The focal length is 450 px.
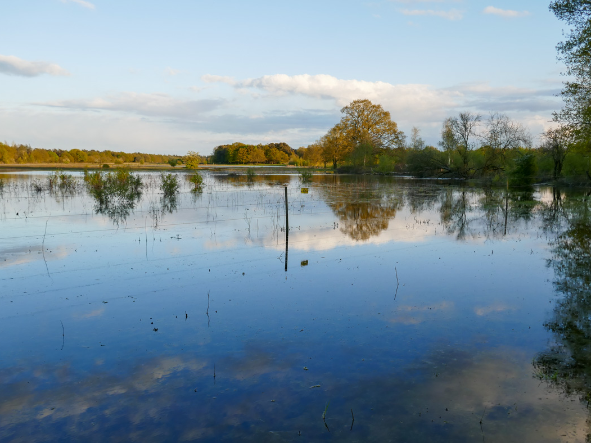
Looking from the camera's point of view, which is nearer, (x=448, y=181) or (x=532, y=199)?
(x=532, y=199)

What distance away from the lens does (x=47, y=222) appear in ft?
51.3

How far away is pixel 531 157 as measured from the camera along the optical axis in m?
38.8

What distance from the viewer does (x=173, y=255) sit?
10.8 metres

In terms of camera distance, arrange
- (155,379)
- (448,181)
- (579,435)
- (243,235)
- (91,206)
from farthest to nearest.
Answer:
(448,181), (91,206), (243,235), (155,379), (579,435)

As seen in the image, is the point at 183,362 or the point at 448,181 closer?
the point at 183,362

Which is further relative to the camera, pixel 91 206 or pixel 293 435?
pixel 91 206

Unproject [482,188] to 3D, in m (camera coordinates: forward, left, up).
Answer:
(34.91, -14.84, 2.65)

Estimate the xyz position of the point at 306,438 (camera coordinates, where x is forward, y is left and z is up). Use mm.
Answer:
(3738, -97, -1801)

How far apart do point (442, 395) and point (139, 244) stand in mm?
9580

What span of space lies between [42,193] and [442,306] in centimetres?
2535

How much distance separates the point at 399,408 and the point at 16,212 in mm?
18413

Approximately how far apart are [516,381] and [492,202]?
21.1m

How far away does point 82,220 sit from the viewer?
16402 millimetres

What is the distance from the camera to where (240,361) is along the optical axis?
17.0 feet

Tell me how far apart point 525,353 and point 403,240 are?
7.61 metres

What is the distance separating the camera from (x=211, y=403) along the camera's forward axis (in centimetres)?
430

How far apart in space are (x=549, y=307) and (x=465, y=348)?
241 cm

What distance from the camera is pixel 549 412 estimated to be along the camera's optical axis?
3.94 metres

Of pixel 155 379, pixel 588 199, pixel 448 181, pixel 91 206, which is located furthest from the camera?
pixel 448 181

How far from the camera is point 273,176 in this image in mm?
56463

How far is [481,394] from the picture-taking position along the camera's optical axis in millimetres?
4315

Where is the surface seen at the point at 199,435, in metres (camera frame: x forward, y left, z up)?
(3.80, 0.79, -1.79)
